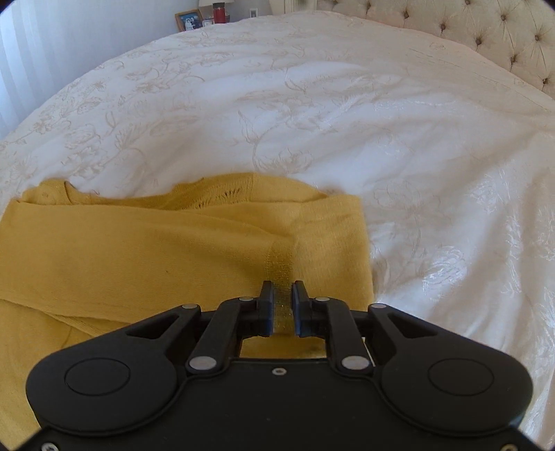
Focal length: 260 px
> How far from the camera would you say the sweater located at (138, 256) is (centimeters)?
18.1 centimeters
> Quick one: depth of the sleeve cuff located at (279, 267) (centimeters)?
17.3 centimeters
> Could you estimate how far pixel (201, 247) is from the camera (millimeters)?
182 millimeters
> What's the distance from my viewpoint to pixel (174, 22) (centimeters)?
109.4 centimeters
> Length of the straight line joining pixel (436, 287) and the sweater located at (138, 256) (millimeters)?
234 millimeters
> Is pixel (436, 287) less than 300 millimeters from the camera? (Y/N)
Y
